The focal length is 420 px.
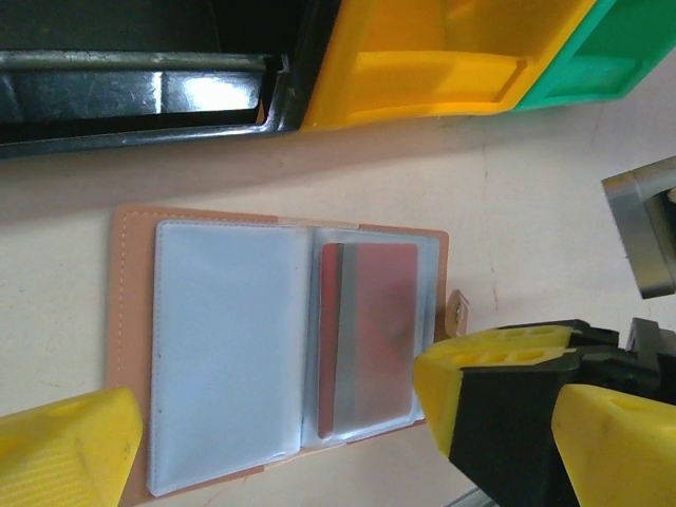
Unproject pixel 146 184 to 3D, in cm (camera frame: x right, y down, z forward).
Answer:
(-6.6, -2.4, 14.2)

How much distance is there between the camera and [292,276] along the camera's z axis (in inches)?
6.67

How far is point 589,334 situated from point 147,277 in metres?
0.169

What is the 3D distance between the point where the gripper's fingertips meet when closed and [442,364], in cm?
7.9

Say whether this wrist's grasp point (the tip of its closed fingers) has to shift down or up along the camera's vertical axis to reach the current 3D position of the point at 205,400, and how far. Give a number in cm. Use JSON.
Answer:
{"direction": "down", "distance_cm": 2.0}

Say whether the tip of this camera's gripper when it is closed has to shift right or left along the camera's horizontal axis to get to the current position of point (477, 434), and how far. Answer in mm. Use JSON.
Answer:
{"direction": "right", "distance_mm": 48}

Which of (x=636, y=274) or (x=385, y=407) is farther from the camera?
(x=385, y=407)

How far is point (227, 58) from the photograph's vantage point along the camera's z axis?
110 mm

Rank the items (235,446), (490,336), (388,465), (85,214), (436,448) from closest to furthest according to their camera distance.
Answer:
1. (85,214)
2. (235,446)
3. (490,336)
4. (388,465)
5. (436,448)

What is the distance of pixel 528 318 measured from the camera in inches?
10.95

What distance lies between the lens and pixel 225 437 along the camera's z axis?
158 millimetres

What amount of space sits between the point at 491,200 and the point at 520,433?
0.483 feet

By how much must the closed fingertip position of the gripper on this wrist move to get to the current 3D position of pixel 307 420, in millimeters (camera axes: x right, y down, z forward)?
(-15, 38, 85)

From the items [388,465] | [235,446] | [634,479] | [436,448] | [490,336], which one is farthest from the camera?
[436,448]

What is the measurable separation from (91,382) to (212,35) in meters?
0.128

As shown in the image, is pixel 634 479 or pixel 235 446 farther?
pixel 235 446

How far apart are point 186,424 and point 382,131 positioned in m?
0.150

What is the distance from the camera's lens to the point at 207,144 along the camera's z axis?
15.3cm

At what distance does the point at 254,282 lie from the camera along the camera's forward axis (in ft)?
0.526

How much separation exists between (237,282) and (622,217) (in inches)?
5.27

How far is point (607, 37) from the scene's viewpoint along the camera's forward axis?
255 millimetres

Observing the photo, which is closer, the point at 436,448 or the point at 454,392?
the point at 454,392

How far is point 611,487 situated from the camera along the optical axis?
7.6cm

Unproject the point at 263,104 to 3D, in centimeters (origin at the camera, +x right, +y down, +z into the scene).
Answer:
(-2.2, -4.4, 12.4)

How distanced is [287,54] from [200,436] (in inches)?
5.28

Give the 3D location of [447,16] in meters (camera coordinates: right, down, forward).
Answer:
(0.055, -0.120, 0.210)

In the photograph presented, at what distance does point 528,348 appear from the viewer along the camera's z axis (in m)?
0.167
